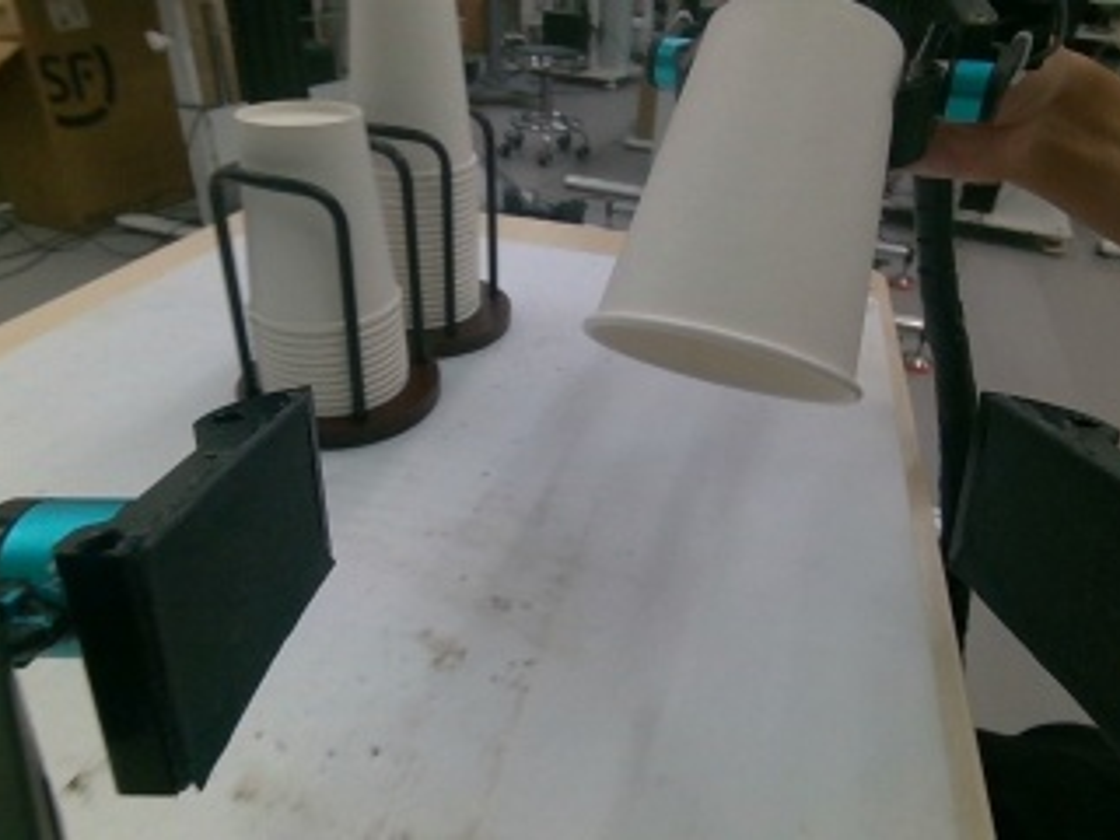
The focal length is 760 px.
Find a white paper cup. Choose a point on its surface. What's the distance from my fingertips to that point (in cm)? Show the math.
Where the fingertips would meet: at (635, 470), depth: about 11.4 cm
White paper cup: at (733, 302), depth: about 16.5 cm
Forward = object depth - fingertip depth = 16.5 - 11.4 = 5.1 cm
Right of the fingertips: about 2.6 cm
Down from the fingertips: about -3.3 cm
Total distance = sqrt(forward^2 + right^2 + down^2) = sqrt(5.1^2 + 2.6^2 + (-3.3)^2) = 6.6 cm
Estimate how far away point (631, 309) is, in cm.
17.2
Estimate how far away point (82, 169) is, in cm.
216.6
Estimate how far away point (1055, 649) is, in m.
0.07
